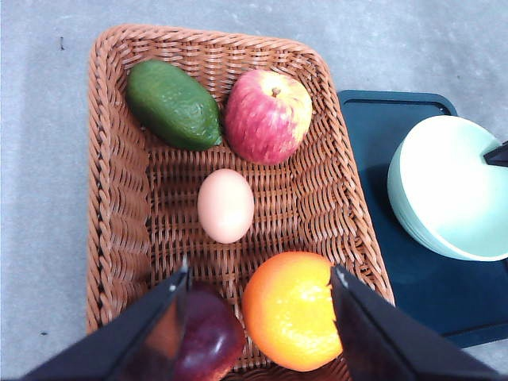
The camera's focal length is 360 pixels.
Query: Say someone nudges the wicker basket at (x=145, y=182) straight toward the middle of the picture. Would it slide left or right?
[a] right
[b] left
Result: a
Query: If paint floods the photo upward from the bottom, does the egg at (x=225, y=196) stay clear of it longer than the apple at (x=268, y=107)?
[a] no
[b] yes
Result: a
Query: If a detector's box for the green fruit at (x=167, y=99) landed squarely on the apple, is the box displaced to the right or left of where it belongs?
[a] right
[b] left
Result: a
